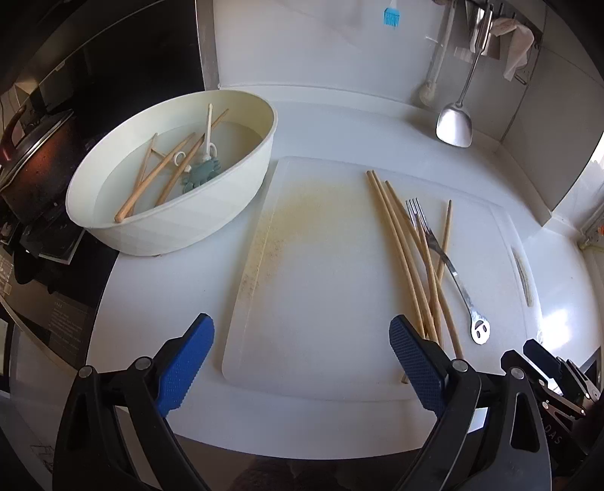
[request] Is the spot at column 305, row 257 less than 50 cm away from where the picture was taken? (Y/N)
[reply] Y.
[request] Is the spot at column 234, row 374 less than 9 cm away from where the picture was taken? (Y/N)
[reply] N.
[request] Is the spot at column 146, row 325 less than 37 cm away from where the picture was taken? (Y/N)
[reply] Y.
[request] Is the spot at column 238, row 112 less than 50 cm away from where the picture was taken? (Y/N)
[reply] Y.
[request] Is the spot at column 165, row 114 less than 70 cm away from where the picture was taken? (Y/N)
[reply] Y.
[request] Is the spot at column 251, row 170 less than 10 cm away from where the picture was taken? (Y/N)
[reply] N.
